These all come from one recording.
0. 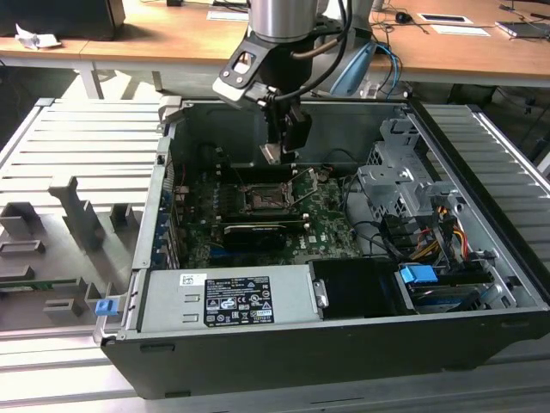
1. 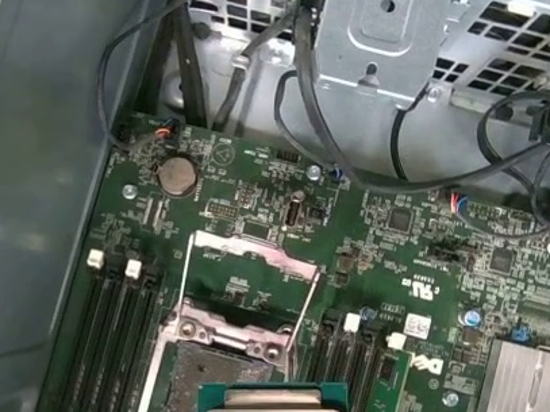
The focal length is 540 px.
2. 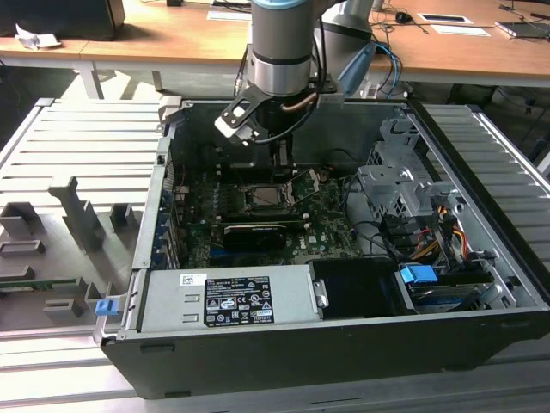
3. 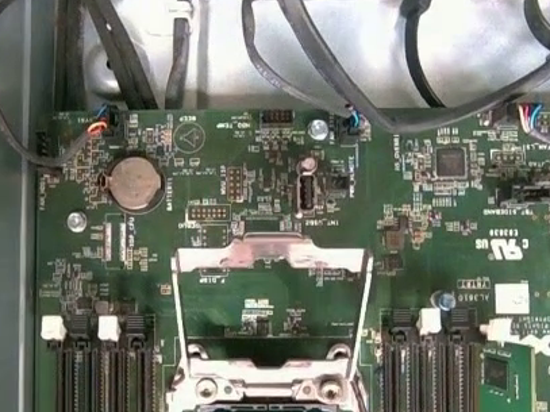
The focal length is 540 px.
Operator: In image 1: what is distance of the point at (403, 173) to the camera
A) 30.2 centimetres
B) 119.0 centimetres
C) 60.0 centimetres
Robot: A
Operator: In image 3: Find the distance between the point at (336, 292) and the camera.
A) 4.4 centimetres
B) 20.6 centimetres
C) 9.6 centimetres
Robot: B
